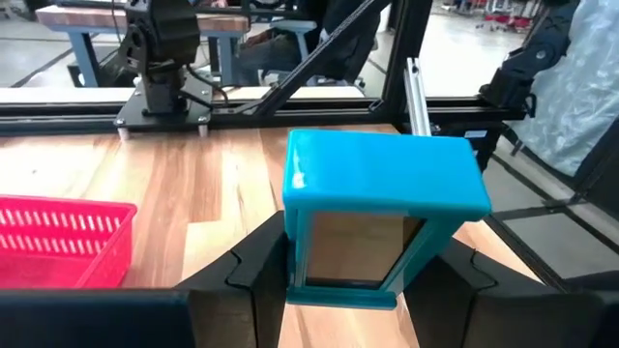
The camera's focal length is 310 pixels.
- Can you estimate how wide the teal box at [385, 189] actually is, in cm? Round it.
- About 3 centimetres.
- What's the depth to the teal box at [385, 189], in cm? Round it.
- That's 5 centimetres.
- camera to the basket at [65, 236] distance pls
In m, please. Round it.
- The depth is 0.25 metres.
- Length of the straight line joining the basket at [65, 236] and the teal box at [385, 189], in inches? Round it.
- That's roughly 12 inches.
